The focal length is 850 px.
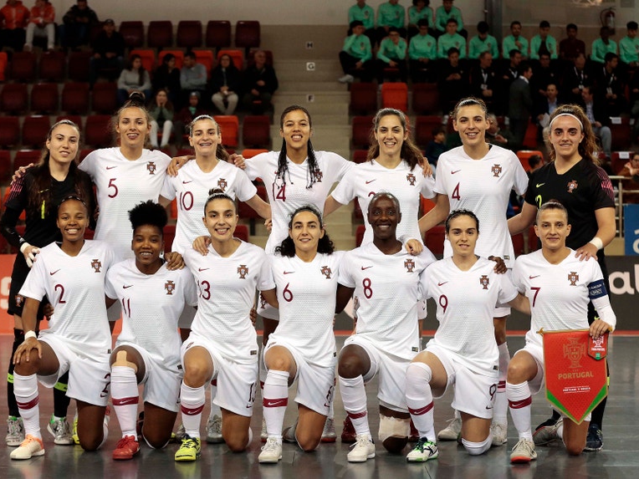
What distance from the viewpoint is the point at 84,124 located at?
52.0ft

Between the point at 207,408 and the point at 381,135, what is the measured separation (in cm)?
273

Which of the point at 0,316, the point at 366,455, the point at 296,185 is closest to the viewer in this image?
the point at 366,455

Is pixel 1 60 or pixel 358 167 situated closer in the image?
pixel 358 167

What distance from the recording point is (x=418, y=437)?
5.83m

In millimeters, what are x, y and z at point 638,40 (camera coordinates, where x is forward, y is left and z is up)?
(17447, -6547, 4085)

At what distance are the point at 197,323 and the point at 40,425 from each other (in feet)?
5.37

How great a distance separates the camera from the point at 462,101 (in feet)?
20.2

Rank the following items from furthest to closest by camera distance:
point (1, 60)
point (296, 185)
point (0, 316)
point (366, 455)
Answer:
point (1, 60), point (0, 316), point (296, 185), point (366, 455)

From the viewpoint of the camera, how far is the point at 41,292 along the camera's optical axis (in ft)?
18.7

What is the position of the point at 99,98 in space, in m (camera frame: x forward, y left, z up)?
(15.92, 4.11, 2.64)

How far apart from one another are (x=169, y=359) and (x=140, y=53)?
12346 mm

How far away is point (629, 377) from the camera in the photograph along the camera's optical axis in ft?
27.3

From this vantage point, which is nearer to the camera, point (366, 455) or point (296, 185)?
point (366, 455)

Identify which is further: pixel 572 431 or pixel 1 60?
pixel 1 60

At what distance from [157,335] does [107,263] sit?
62 cm

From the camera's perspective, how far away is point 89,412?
5611 millimetres

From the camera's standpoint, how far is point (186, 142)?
15456 millimetres

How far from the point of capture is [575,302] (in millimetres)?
5580

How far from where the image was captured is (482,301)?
5.51 m

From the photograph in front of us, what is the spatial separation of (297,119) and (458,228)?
1.50 metres

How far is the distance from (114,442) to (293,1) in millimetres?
14073

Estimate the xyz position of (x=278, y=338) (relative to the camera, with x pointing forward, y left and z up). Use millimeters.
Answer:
(5696, 277, -661)
